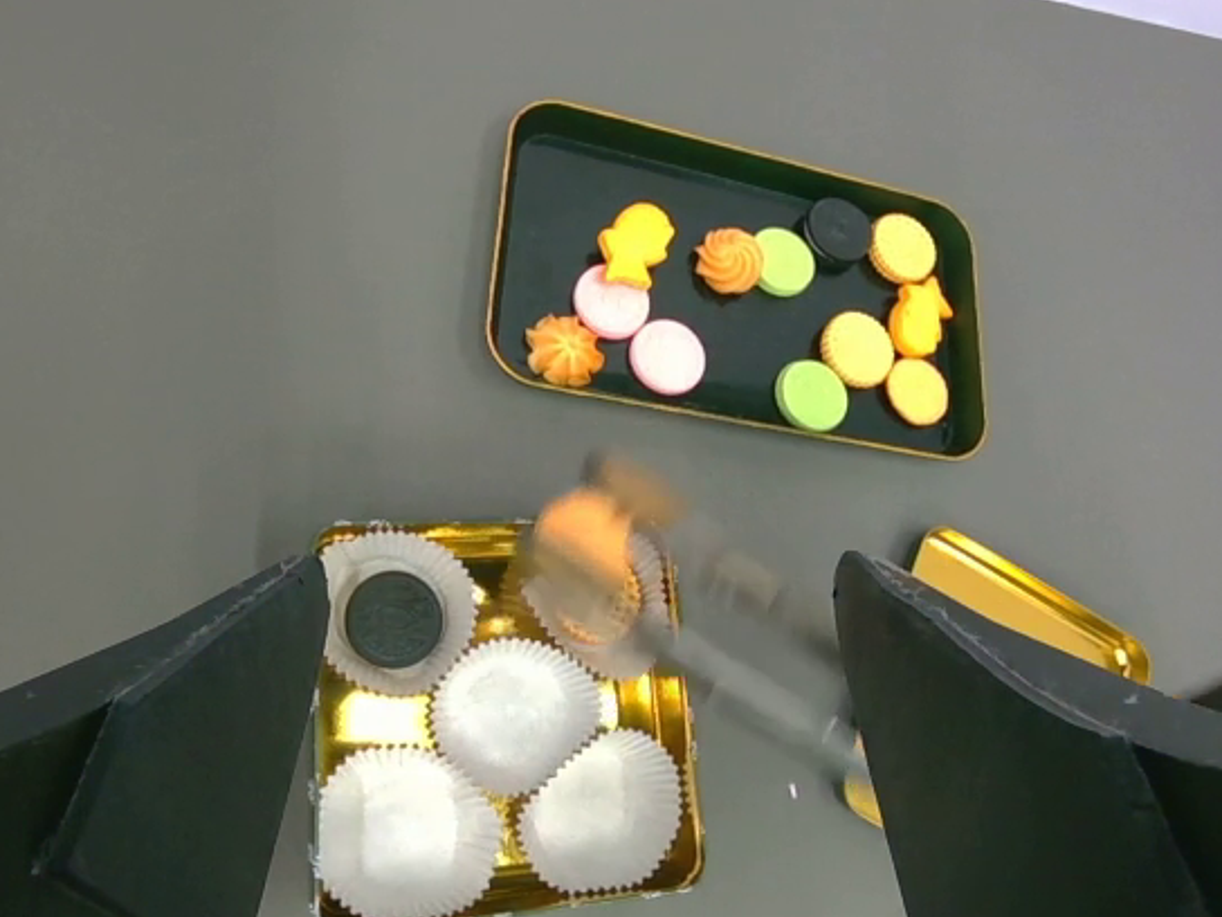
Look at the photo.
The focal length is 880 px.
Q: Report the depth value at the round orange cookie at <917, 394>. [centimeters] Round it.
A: The z-distance from the camera to the round orange cookie at <917, 394> is 54 centimeters.
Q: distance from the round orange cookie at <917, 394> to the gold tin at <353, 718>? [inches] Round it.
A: The Euclidean distance from the round orange cookie at <917, 394> to the gold tin at <353, 718> measures 15 inches.
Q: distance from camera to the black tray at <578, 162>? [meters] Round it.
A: The distance from the camera to the black tray at <578, 162> is 0.53 meters.
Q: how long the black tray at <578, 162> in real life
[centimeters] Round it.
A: The longest visible dimension of the black tray at <578, 162> is 31 centimeters.
